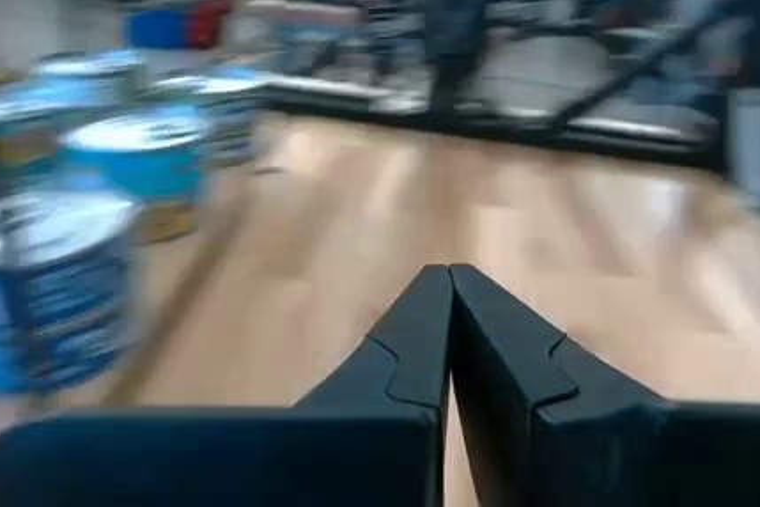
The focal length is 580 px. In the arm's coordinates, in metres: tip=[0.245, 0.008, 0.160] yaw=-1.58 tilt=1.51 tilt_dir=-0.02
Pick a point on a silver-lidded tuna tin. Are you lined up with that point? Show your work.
Silver-lidded tuna tin: pixel (68, 226)
Spot straight below the gripper: below the image
Gap right in the image: about -0.149 m
Gap up in the image: about 0.128 m
Image right, in the arm's axes = (cos(yaw), sin(yaw)) = (cos(-1.58), sin(-1.58)) = (-0.009, -1.000)
Image up, in the arm's axes = (-sin(yaw), cos(yaw)) = (1.000, -0.009)
Move = gap right * image right + gap up * image up = -0.149 * (-0.009, -1.000) + 0.128 * (1.000, -0.009) = (0.129, 0.148) m
Goal = tip + move = (0.245, 0.008) + (0.129, 0.148) = (0.374, 0.156) m
Length of the move = sqrt(0.129^2 + 0.148^2) = 0.196 m
Lined up (within 0.02 m)? 0.196 >= 0.02, so no
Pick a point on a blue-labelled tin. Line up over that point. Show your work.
Blue-labelled tin: pixel (139, 153)
Spot straight below the gripper: below the image
Gap right in the image: about -0.156 m
Gap up in the image: about 0.221 m
Image right, in the arm's axes = (cos(yaw), sin(yaw)) = (cos(-1.58), sin(-1.58)) = (-0.009, -1.000)
Image up, in the arm's axes = (-sin(yaw), cos(yaw)) = (1.000, -0.009)
Move = gap right * image right + gap up * image up = -0.156 * (-0.009, -1.000) + 0.221 * (1.000, -0.009) = (0.222, 0.154) m
Goal = tip + move = (0.245, 0.008) + (0.222, 0.154) = (0.467, 0.162) m
Length of the move = sqrt(0.222^2 + 0.154^2) = 0.270 m
Already lined up (within 0.02 m)? 0.270 >= 0.02, so no
